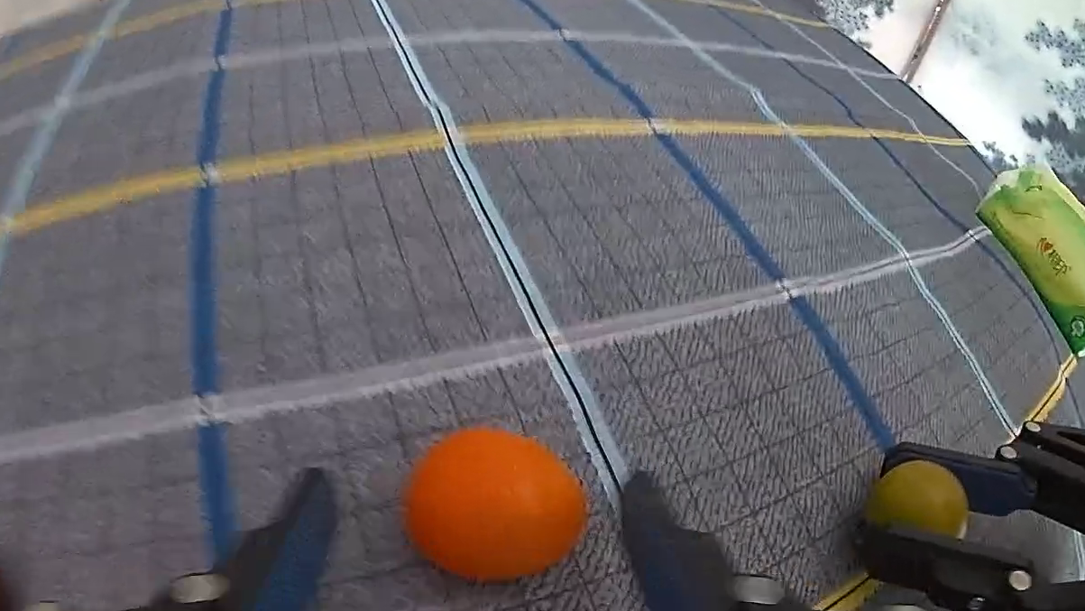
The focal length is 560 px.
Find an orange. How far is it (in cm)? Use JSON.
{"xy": [495, 505], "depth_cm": 10.8}
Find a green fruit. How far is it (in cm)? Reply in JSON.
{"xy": [921, 494], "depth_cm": 11.1}
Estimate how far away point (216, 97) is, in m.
0.239
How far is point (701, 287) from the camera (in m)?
0.191
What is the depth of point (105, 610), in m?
0.105
